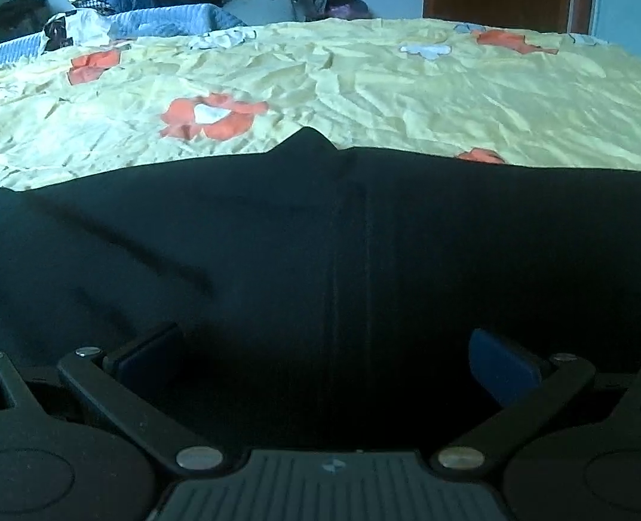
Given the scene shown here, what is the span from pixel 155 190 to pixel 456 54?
0.389 m

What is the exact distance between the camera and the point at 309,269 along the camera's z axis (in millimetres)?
166

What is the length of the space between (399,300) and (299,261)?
1.58 inches

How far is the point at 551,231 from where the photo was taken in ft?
0.586

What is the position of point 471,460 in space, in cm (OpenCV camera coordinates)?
(2.3, 3.2, 6.3)

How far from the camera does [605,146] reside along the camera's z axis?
0.264 meters

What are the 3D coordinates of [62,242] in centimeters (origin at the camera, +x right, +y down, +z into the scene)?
(-10.9, -0.6, 16.8)

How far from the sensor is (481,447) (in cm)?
6.6

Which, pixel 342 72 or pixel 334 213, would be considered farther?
pixel 342 72

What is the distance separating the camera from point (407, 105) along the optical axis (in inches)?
12.86

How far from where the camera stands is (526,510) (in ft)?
0.163

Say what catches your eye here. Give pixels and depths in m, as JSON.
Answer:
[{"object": "yellow flowered sheet", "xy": [397, 92], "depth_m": 0.348}]

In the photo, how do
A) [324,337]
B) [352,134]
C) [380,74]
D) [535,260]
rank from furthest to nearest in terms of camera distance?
[380,74], [352,134], [535,260], [324,337]

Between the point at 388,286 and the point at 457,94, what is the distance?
25.4 centimetres

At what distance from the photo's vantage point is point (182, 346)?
0.132 metres

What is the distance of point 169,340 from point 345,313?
0.059 meters

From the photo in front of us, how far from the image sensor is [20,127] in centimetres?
34.1

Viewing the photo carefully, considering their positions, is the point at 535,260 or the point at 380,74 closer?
the point at 535,260
